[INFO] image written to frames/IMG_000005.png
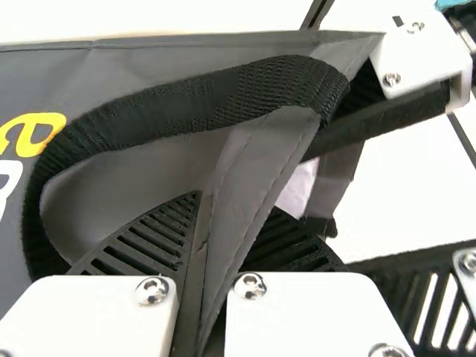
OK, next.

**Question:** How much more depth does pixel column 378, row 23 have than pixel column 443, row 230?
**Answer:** 84 mm

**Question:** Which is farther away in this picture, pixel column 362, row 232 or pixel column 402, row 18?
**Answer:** Pixel column 402, row 18

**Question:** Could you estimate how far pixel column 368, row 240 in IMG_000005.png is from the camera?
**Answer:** 395 mm

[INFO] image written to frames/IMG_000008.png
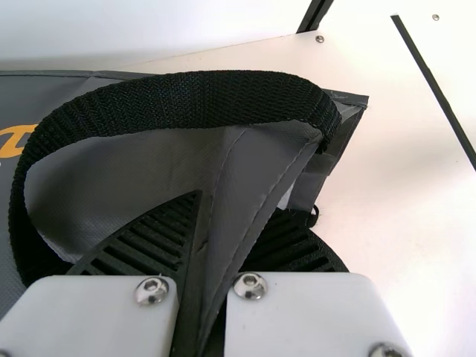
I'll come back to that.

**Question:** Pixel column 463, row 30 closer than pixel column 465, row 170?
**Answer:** No

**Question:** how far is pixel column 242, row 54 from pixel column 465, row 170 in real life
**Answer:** 394 mm

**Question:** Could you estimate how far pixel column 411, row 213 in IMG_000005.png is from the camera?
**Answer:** 419 mm

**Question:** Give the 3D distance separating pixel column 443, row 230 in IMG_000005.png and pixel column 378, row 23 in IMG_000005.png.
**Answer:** 359 mm

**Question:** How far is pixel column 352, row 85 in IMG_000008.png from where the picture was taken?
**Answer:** 458 mm

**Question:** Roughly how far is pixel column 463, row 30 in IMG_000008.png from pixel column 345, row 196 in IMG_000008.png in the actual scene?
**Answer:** 425 mm

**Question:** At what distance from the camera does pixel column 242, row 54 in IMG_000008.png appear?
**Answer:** 433 mm

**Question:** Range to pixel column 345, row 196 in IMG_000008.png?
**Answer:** 407 mm

